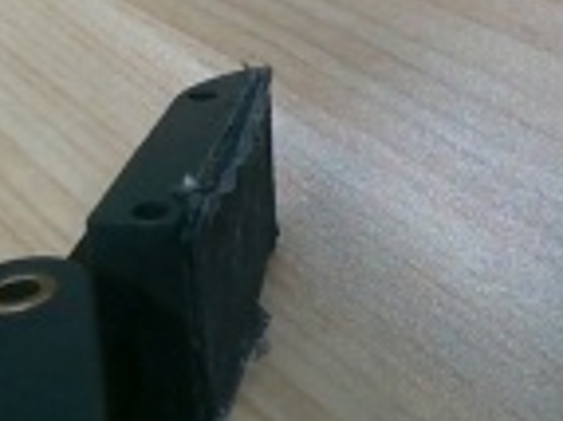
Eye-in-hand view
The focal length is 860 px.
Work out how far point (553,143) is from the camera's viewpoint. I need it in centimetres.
About 11.0 cm
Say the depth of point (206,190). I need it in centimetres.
About 7.4 cm
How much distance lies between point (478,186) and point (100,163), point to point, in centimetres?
About 5.0 cm
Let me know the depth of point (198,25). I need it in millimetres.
About 125 mm
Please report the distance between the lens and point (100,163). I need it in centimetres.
About 11.8 cm
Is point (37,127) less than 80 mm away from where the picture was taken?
No
